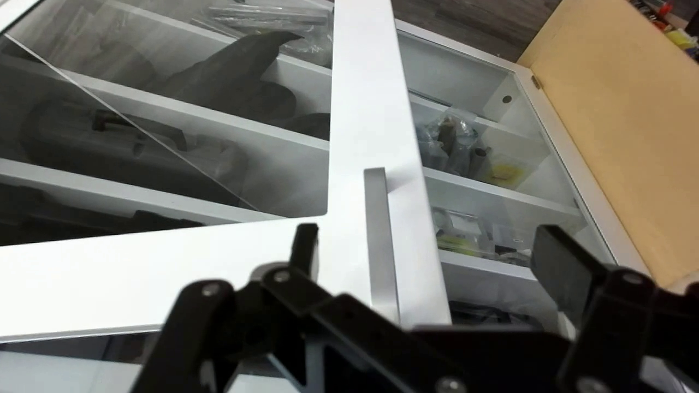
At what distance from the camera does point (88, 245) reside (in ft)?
0.803

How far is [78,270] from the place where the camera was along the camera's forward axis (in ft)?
0.770

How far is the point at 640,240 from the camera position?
843mm

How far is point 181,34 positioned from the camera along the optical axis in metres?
0.843

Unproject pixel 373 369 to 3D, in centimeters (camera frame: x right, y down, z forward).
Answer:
(0.4, 3.3, 7.6)

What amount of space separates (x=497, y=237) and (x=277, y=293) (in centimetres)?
90.5

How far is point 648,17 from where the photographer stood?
3.450 feet

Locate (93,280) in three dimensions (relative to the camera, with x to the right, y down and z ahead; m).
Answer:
(-0.147, 0.047, 0.229)

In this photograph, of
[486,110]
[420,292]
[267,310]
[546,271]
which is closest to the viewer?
[267,310]

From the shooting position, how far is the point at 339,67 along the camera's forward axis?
35.9 centimetres

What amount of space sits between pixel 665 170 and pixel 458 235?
440 millimetres

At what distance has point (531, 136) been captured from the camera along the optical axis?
112.2 cm

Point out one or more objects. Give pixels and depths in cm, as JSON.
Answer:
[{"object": "grey handle", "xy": [380, 234], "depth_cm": 20.4}, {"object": "white door", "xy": [368, 103], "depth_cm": 31.9}]

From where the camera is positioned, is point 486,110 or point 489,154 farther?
point 486,110

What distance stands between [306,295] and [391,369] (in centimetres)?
3.8

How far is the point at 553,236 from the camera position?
145 millimetres

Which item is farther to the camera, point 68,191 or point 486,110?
point 486,110

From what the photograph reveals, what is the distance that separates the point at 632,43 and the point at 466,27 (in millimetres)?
503
